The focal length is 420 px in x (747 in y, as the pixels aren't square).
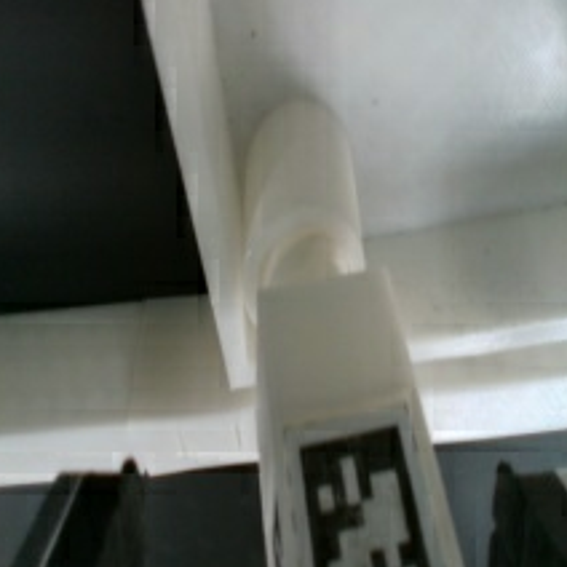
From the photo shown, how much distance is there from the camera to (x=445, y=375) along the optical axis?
0.135m

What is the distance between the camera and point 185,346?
5.73 inches

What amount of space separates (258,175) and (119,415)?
67mm

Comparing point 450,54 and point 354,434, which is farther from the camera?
point 450,54

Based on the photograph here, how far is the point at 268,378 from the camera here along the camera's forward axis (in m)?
0.088

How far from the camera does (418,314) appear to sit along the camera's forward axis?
0.432 ft

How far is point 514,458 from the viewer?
8.49 inches

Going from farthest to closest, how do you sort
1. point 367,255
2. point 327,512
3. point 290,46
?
point 367,255, point 290,46, point 327,512

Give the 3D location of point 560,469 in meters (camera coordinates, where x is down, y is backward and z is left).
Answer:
(0.055, -0.221, -0.145)

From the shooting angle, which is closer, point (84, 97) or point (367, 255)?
point (84, 97)

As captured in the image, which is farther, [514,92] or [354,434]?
[514,92]

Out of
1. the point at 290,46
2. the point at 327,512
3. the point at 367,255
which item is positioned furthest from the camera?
the point at 367,255

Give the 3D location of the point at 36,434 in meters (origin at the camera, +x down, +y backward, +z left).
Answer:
(0.028, -0.139, 0.080)

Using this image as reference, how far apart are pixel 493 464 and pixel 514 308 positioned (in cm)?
10.7

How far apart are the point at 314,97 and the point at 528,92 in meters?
0.061

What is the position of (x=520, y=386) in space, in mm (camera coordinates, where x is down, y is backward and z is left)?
(19, -138, -77)

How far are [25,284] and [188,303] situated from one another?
0.058 metres

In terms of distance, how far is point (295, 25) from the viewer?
0.359ft

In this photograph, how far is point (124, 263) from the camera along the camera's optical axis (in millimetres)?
148

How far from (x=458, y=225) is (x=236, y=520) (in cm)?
15.9

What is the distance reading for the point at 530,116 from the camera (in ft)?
0.407

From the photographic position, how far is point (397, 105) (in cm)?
12.1
